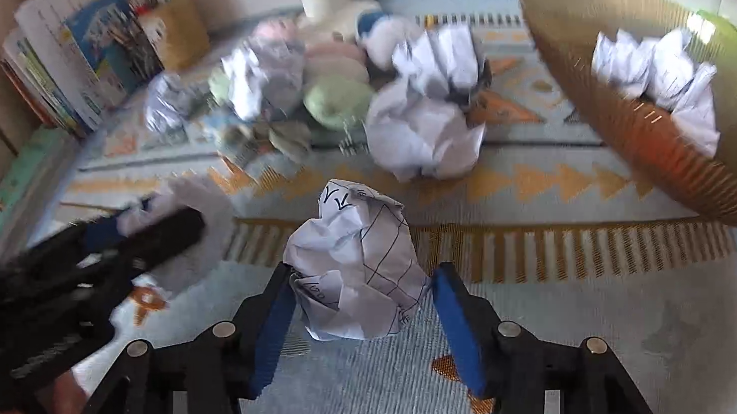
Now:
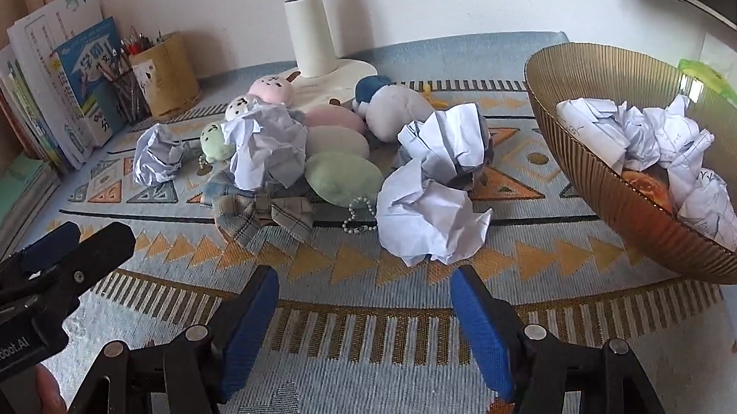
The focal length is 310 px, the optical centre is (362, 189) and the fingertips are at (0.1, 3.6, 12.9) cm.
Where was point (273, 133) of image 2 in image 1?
[271, 63]
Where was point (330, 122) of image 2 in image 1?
[330, 52]
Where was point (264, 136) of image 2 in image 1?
[262, 66]
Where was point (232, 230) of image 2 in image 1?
[233, 156]
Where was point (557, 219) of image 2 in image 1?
[559, 144]
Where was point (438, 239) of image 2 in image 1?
[425, 148]
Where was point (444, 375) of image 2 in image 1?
[431, 292]
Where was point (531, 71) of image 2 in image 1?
out of view
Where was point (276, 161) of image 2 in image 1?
[273, 88]
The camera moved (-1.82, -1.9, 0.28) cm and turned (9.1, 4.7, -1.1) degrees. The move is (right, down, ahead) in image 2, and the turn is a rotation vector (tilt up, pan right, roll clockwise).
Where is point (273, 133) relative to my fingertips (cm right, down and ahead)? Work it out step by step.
Match in image 1: (271, 63)
Lens distortion: too large to triangulate
Depth by eye ≈ 18.2 cm
Right of the camera ≈ -5.4 cm
Down from the camera ≈ -3.4 cm
From the fingertips = (right, down, depth) - fingertips = (-5.4, -3.4, 18.2) - (0.1, 3.6, 12.9) = (-5.5, -7.0, 5.3) cm
Between the fingers? no
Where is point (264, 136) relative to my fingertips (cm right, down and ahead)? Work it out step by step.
Match in image 1: (262, 66)
Lens distortion: too large to triangulate
Depth by eye ≈ 17.4 cm
Right of the camera ≈ -5.7 cm
Down from the camera ≈ -3.1 cm
From the fingertips = (right, down, depth) - fingertips = (-5.7, -3.1, 17.4) - (0.1, 3.6, 12.9) = (-5.8, -6.7, 4.5) cm
Between the fingers? no
